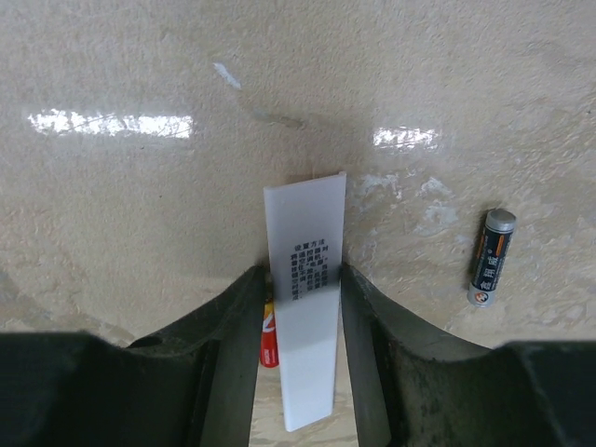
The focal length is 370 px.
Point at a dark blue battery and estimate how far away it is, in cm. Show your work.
Position in the image: (489, 256)
Edges: (476, 253), (503, 261)
Size in pixels = √((503 − 476)² + (261 − 253)²) = 28 px
Real size ≈ 1.0 cm
Distance from the camera = focal length × real size / size in pixels = 370 × 1.0 / 28 = 13.2 cm
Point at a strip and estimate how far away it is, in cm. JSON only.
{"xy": [307, 307], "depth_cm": 15.2}
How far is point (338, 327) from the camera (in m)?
0.168
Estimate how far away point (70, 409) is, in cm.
3.2
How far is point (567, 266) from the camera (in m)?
0.152
